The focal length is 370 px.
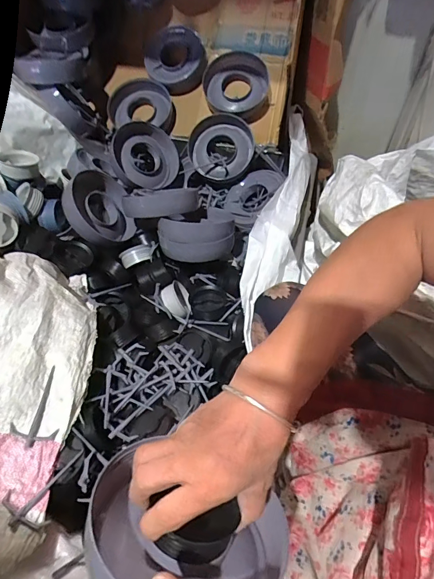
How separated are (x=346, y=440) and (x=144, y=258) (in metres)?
0.494

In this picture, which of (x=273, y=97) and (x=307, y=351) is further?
(x=273, y=97)

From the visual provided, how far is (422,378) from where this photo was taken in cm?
74.2

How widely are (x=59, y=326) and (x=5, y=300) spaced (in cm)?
8.5

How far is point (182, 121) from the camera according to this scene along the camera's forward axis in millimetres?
980

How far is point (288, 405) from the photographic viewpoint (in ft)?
0.907

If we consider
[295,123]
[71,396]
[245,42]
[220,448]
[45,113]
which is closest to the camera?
[220,448]

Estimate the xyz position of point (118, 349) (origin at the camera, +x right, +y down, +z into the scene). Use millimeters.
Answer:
(-170, 104, 634)

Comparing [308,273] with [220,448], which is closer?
[220,448]

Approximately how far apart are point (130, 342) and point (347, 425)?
0.381 metres

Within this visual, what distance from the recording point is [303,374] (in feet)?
0.923

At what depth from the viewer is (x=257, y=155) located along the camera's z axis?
86.0 cm

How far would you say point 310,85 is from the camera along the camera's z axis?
0.734m

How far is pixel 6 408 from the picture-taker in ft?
1.648

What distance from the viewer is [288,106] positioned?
0.702 meters

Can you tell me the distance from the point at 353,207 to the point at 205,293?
0.314m

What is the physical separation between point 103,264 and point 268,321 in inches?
15.54

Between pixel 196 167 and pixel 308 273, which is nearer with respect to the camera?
pixel 308 273

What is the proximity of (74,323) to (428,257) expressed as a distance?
0.501 metres

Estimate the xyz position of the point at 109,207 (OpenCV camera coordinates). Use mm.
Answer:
(-229, -175, 777)

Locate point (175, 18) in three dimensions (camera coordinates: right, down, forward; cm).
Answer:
(-10.2, -66.3, 89.6)

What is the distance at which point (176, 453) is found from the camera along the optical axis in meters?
0.274

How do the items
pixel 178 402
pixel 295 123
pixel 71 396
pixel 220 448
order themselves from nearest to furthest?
pixel 220 448
pixel 71 396
pixel 178 402
pixel 295 123
